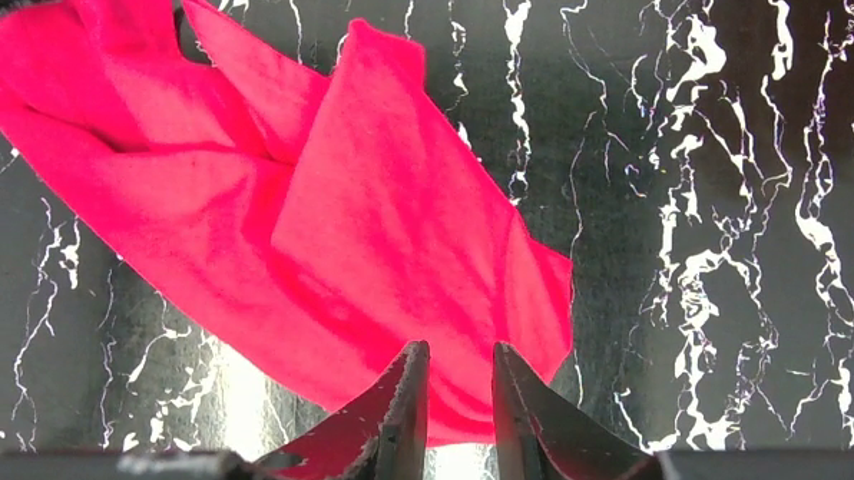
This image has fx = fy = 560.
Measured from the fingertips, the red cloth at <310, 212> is 19 centimetres away.
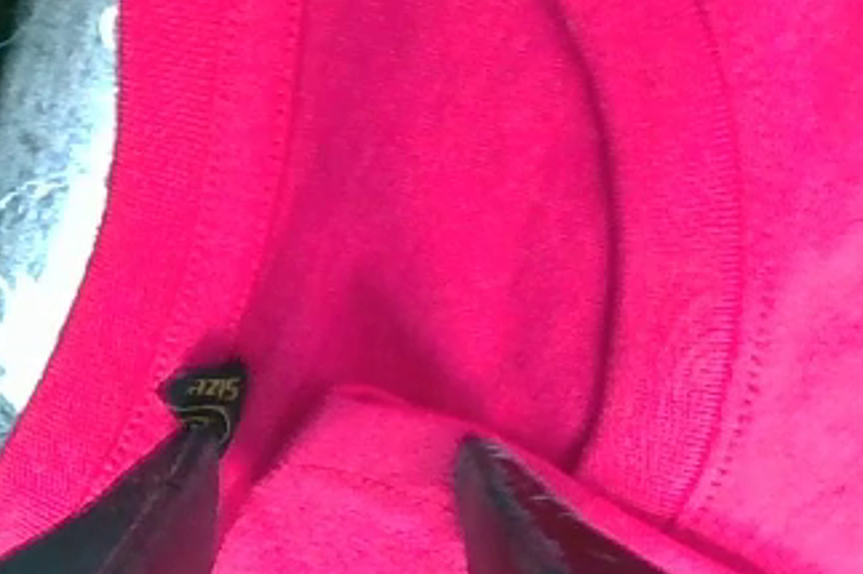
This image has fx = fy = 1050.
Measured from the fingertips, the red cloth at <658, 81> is 7 centimetres away.
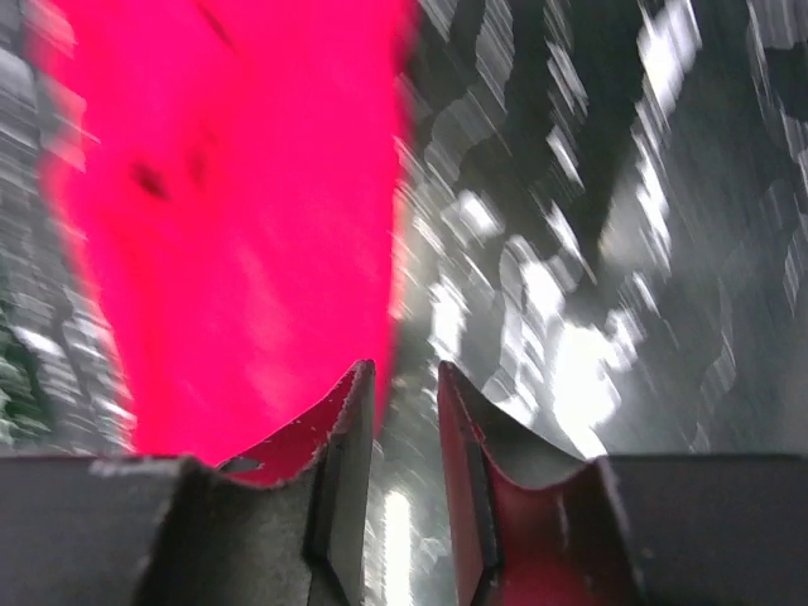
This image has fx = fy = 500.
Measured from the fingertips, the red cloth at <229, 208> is 17 centimetres away.
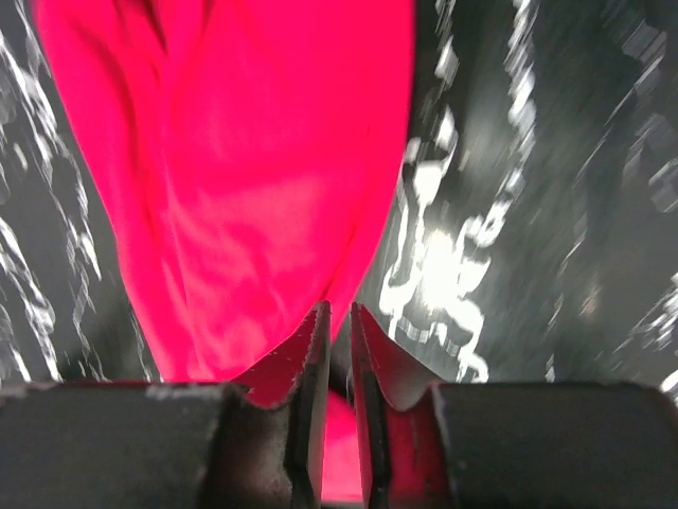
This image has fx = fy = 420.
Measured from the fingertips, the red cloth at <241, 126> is 14 centimetres away.
